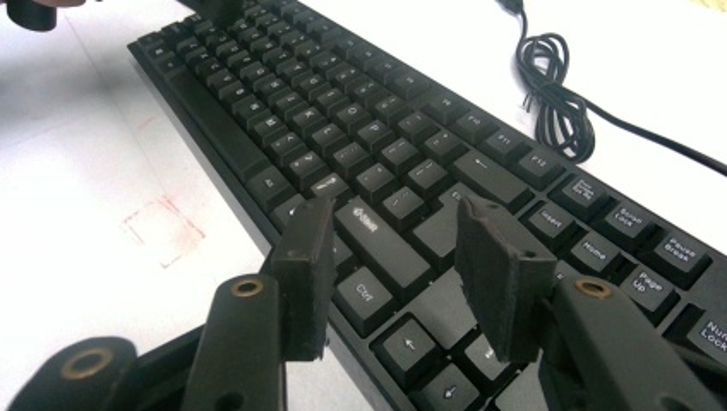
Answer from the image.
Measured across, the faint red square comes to 0.022 m.
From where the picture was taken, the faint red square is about 0.187 m away.
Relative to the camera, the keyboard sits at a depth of 0.195 m.
